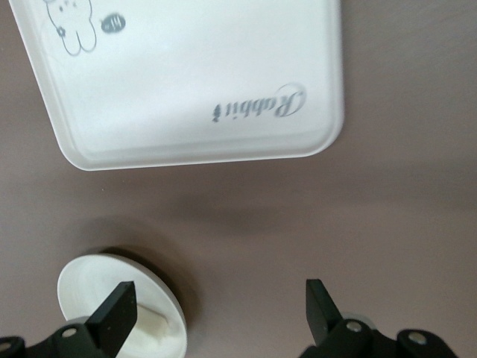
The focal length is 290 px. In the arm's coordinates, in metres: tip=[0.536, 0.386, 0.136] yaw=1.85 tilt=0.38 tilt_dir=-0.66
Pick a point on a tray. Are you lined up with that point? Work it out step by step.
Tray: pixel (194, 81)
Spot straight below the gripper: (270, 196)
Error right in the image: about -0.073 m
Error up in the image: about 0.109 m
Image right, in the arm's axes = (cos(yaw), sin(yaw)) = (cos(1.85), sin(1.85)) = (-0.276, 0.961)
Image up, in the arm's axes = (-sin(yaw), cos(yaw)) = (-0.961, -0.276)
Move = error right * image right + error up * image up = -0.073 * (-0.276, 0.961) + 0.109 * (-0.961, -0.276) = (-0.085, -0.100) m
Target = tip + move = (0.536, 0.386) + (-0.085, -0.100) = (0.451, 0.286) m
Distance to move = sqrt((-0.085)^2 + (-0.100)^2) = 0.131 m
Lined up (within 0.02 m)? 0.131 >= 0.02, so no
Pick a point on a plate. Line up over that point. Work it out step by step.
Plate: pixel (89, 279)
Spot straight below the gripper: (270, 196)
Error right in the image: about -0.243 m
Error up in the image: about -0.143 m
Image right, in the arm's axes = (cos(yaw), sin(yaw)) = (cos(1.85), sin(1.85)) = (-0.276, 0.961)
Image up, in the arm's axes = (-sin(yaw), cos(yaw)) = (-0.961, -0.276)
Move = error right * image right + error up * image up = -0.243 * (-0.276, 0.961) + (-0.143) * (-0.961, -0.276) = (0.204, -0.194) m
Target = tip + move = (0.536, 0.386) + (0.204, -0.194) = (0.740, 0.192) m
Distance to move = sqrt(0.204^2 + (-0.194)^2) = 0.282 m
Already lined up (within 0.02 m)? 0.282 >= 0.02, so no
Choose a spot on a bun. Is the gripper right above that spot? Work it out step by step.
Bun: pixel (153, 326)
Spot straight below the gripper: (270, 196)
Error right in the image: about -0.148 m
Error up in the image: about -0.196 m
Image right, in the arm's axes = (cos(yaw), sin(yaw)) = (cos(1.85), sin(1.85)) = (-0.276, 0.961)
Image up, in the arm's axes = (-sin(yaw), cos(yaw)) = (-0.961, -0.276)
Move = error right * image right + error up * image up = -0.148 * (-0.276, 0.961) + (-0.196) * (-0.961, -0.276) = (0.229, -0.088) m
Target = tip + move = (0.536, 0.386) + (0.229, -0.088) = (0.765, 0.298) m
Distance to move = sqrt(0.229^2 + (-0.088)^2) = 0.245 m
Lined up (within 0.02 m)? 0.245 >= 0.02, so no
